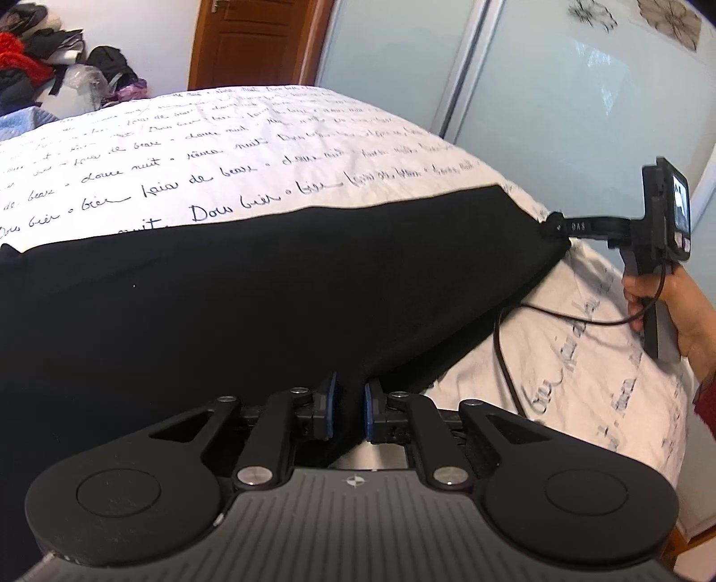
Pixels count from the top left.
distance from camera to the surface at column 313, row 221 in cm? -> 25.1cm.
what depth is the surface at column 192, row 170 at
(Unit: cm) -> 29.0cm.
Which is more close to camera, the surface at column 559, row 107 or the surface at column 600, row 360? -> The surface at column 600, row 360.
Is the surface at column 99, row 271 nearer the camera than the surface at column 345, row 47 is? Write 1 for yes and 0 for no. -> 1
how far the surface at column 192, row 170 from the surface at column 559, row 107
(Unit: cm) -> 82.0cm.
How far is the surface at column 106, row 171 from where the picture was taken in cm? -> 26.4cm.
